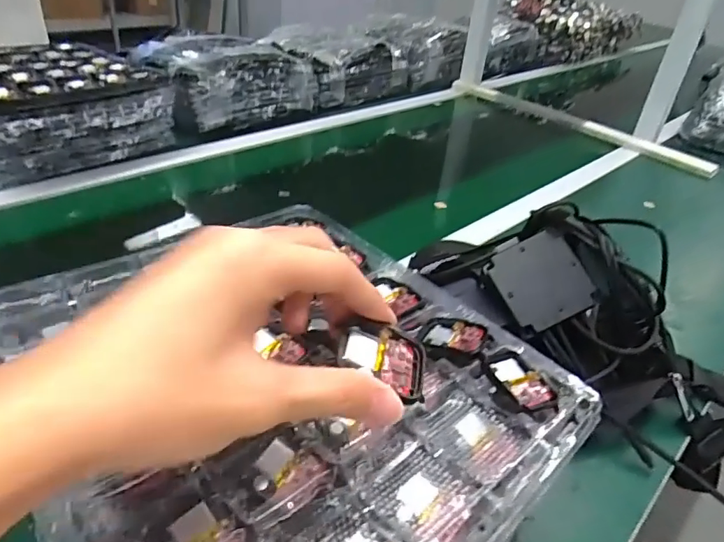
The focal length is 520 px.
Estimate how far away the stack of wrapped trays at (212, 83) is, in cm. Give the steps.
Edges: (130, 52), (313, 107)
Actual size ≈ 36.9 cm
Apparent size = √((313 - 130)² + (107 - 52)²) = 191 px
Depth = focal length × actual size / apparent size = 520 × 36.9 / 191 = 100.5 cm
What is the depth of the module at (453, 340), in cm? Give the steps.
Edges: (418, 332), (487, 342)
Actual size ≈ 4.6 cm
Apparent size = √((487 - 418)² + (342 - 332)²) = 70 px
Depth = focal length × actual size / apparent size = 520 × 4.6 / 70 = 34.2 cm
